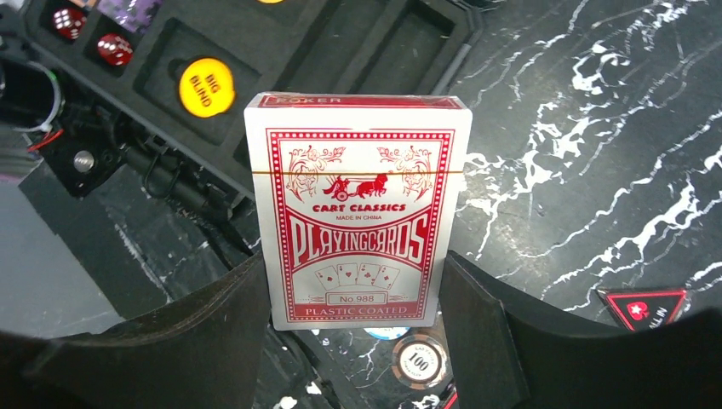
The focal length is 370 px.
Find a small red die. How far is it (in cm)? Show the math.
Position in the image: (113, 46)
Opposite edges: (104, 59), (125, 39)
Apparent size = √((125 − 104)² + (59 − 39)²) = 29 px
Actual size ≈ 2.4 cm
Depth = focal length × actual size ÷ apparent size = 370 × 2.4 ÷ 29 = 30.6 cm
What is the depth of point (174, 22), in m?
0.292
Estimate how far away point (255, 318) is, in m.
0.113
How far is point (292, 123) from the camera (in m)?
0.105
